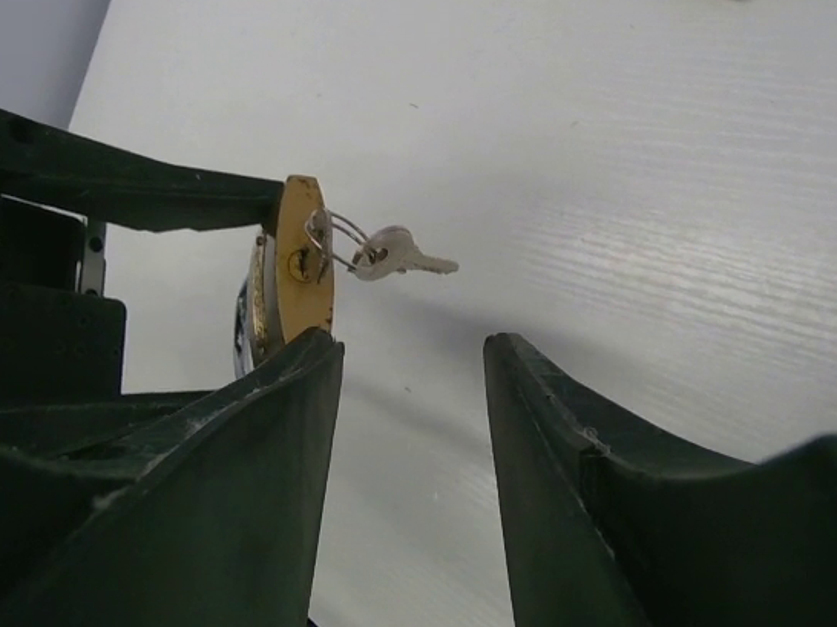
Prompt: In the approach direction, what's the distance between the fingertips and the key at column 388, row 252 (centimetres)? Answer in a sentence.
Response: For the fingertips to be even with the key at column 388, row 252, the arm must advance 1.7 cm.

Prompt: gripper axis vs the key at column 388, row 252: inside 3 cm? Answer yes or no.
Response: Yes

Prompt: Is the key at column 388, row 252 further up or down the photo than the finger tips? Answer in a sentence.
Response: In the photo, the key at column 388, row 252 appears further up.

